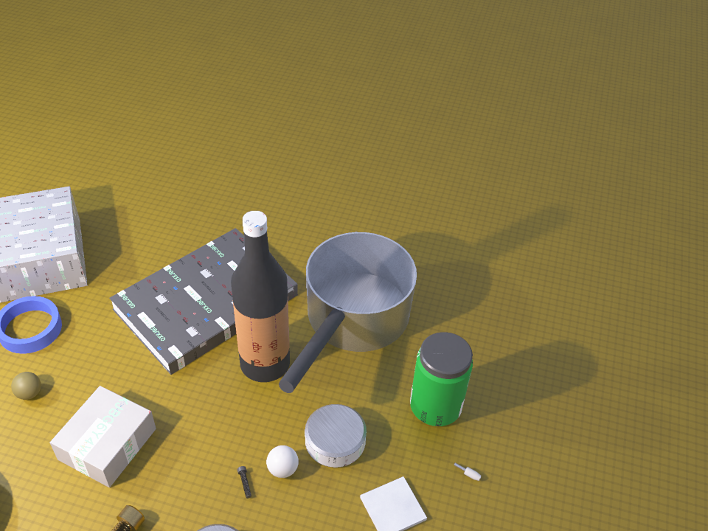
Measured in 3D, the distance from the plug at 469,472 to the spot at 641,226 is 2 feet.
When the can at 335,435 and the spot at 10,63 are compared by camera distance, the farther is the spot at 10,63.
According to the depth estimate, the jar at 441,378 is 4 feet from the camera.
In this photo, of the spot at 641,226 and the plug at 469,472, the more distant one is the spot at 641,226.
